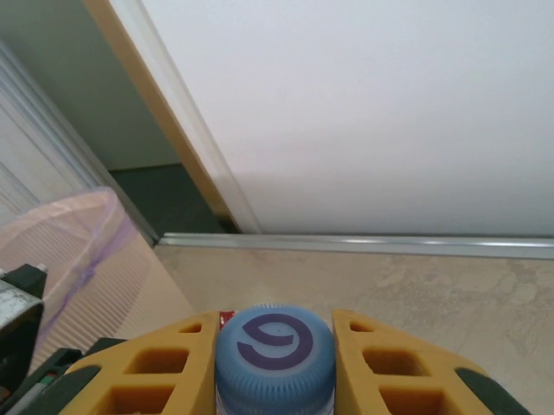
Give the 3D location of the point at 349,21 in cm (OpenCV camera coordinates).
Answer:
(10.1, -25.1, 46.0)

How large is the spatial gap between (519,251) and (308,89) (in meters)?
0.41

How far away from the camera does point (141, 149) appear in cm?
308.7

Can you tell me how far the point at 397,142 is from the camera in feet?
1.83

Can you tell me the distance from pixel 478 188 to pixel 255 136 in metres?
0.40

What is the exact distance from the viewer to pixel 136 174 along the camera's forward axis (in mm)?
3431

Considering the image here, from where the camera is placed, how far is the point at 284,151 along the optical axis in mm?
660

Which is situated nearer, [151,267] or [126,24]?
[151,267]

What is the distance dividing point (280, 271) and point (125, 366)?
23.98 inches

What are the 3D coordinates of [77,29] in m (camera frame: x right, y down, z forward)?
(-1.402, -1.248, 2.399)

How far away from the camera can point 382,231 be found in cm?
70.9

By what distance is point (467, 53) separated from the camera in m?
0.43

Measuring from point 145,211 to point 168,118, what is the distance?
2230mm

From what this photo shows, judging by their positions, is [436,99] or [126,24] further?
[126,24]

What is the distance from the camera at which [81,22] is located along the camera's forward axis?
2339 mm

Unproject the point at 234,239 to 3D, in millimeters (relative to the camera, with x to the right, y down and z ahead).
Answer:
(-95, 78, 796)

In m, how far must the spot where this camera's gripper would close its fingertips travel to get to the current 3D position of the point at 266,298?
0.55

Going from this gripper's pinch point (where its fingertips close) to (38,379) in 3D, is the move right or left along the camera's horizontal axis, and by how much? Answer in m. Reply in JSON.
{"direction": "left", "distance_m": 0.105}

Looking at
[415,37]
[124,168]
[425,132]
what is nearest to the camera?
[415,37]

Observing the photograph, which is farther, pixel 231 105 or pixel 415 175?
pixel 231 105

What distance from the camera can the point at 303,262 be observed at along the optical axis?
662 mm

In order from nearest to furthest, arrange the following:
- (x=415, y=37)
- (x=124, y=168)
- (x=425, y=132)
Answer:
(x=415, y=37) < (x=425, y=132) < (x=124, y=168)

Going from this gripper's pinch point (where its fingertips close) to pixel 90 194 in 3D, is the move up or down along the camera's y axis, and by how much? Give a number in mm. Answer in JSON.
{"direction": "up", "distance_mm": 49}

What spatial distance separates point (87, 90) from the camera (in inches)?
109.87

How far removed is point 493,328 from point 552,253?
0.16 meters

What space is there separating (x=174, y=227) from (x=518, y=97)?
2242mm

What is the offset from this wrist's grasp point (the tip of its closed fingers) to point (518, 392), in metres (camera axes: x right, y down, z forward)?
(0.280, 0.183, 0.297)
